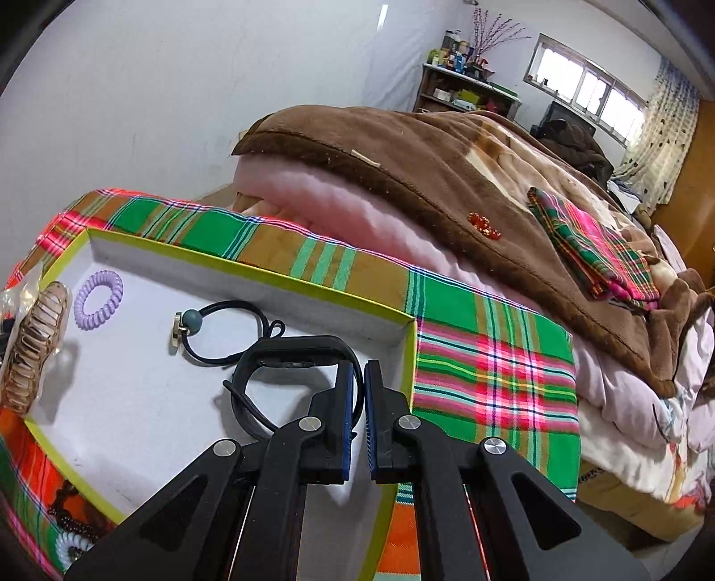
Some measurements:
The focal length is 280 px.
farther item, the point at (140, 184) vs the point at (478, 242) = point at (140, 184)
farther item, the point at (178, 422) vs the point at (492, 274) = point at (492, 274)
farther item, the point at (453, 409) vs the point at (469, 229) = point at (469, 229)
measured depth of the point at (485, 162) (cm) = 46.0
